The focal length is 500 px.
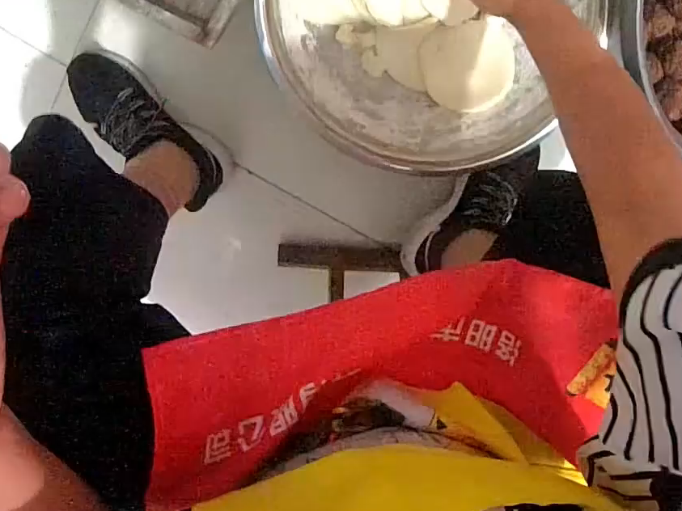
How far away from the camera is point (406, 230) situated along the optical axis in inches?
27.30

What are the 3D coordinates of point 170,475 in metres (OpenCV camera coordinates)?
(-0.117, 0.159, 0.312)

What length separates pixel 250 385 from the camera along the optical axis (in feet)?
1.215

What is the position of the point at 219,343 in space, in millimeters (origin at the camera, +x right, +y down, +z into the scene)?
(-90, 67, 358)

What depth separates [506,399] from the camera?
42.1 centimetres

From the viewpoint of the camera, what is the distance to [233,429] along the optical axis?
36.4 cm

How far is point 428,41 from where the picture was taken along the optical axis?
1.779ft

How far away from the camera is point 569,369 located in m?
0.370

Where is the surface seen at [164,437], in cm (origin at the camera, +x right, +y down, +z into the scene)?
(-11.8, 12.8, 30.9)

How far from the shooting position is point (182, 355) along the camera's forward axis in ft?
1.100

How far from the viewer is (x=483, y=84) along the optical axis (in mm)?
591

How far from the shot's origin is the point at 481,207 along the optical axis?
0.601m
